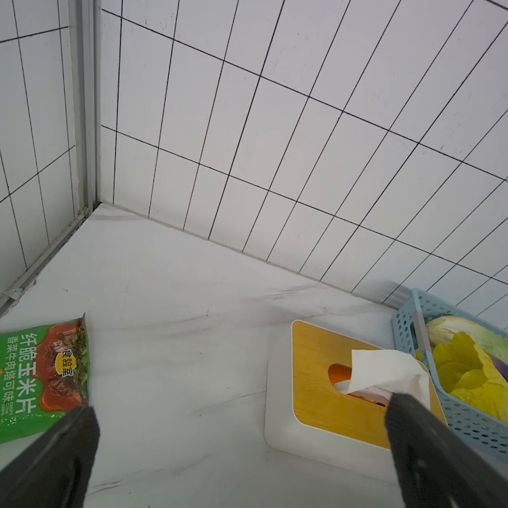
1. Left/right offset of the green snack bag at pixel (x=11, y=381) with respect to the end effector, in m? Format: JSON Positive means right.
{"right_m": -0.223}
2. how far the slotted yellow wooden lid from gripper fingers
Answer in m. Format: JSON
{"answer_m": 0.284}
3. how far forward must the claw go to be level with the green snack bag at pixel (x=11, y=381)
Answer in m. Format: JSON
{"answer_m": 0.150}
